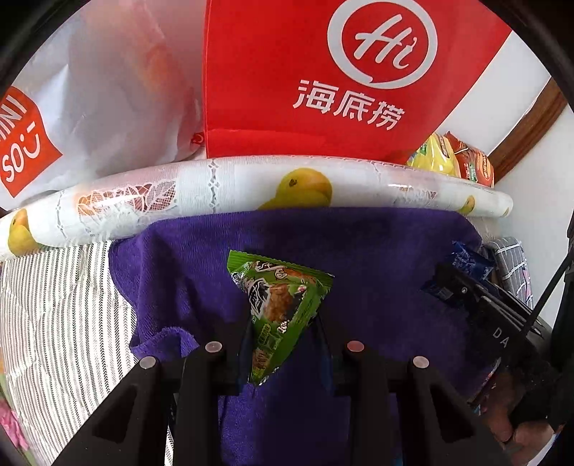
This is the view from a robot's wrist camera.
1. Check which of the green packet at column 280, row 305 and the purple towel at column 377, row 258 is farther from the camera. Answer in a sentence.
The purple towel is more distant.
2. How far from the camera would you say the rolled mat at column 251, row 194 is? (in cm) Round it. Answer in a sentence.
It's roughly 14 cm from the lens.
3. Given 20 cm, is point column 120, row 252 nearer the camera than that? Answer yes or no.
Yes
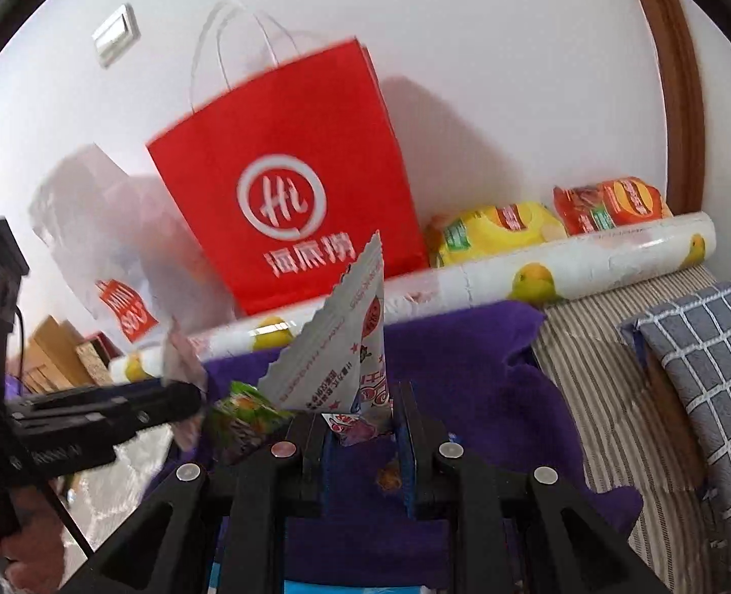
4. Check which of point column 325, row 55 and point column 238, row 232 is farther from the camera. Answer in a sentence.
Point column 238, row 232 is more distant.
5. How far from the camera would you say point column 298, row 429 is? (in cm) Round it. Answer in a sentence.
It's roughly 9 cm from the lens.
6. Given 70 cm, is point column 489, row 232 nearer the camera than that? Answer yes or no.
Yes
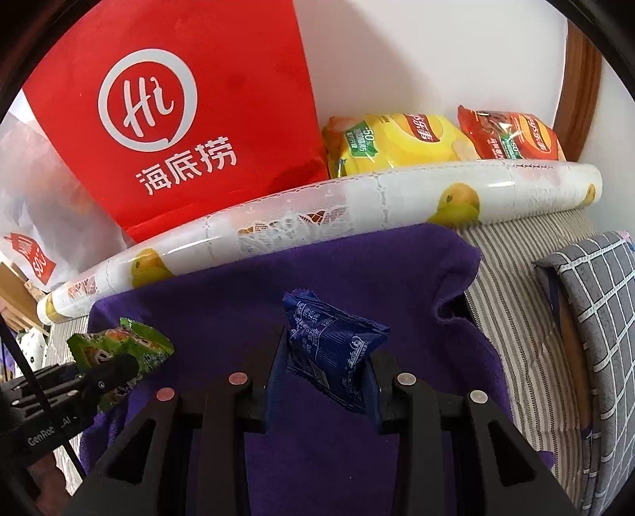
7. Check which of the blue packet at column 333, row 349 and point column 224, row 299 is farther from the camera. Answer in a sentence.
Point column 224, row 299 is more distant.
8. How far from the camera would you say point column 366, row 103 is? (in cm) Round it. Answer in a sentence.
It's roughly 25 cm from the lens.
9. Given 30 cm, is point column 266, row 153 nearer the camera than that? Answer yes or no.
Yes
